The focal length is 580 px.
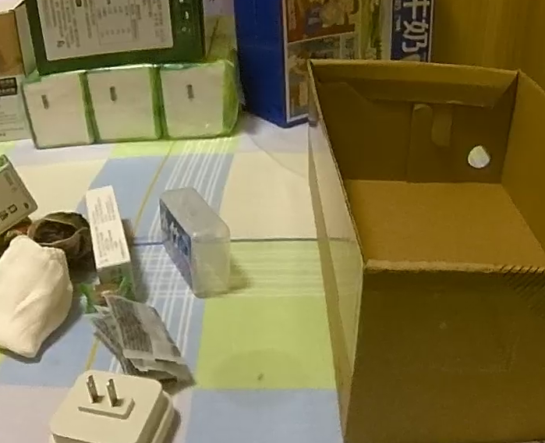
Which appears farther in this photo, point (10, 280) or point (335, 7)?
point (335, 7)

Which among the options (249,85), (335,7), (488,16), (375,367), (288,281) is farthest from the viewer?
(488,16)

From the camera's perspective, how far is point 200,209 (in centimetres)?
45.7

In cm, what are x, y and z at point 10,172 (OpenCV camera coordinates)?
(-23.2, -5.2, 48.8)

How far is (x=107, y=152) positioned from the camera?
2.224ft

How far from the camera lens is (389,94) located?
553mm

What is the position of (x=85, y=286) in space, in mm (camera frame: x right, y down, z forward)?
(-148, 48, 444)

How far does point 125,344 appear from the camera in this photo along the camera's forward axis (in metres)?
0.35

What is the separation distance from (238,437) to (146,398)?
60 millimetres

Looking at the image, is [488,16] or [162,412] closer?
[162,412]

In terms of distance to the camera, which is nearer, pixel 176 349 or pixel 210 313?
pixel 176 349

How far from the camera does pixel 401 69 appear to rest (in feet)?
1.76

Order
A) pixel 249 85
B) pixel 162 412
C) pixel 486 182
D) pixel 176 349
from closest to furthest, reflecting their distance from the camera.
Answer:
pixel 162 412, pixel 176 349, pixel 486 182, pixel 249 85

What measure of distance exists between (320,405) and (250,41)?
1.603ft

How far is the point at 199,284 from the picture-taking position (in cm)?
44.2

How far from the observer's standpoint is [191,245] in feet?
1.40

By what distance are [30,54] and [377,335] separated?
1.992 ft

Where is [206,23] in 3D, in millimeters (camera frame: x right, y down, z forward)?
(-71, -230, 641)

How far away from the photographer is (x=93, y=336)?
40.8 cm

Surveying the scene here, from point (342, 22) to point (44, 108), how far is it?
0.38 m

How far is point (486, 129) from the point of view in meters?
0.57

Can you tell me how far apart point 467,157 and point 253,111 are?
0.936 feet

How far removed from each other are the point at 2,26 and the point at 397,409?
2.064 ft
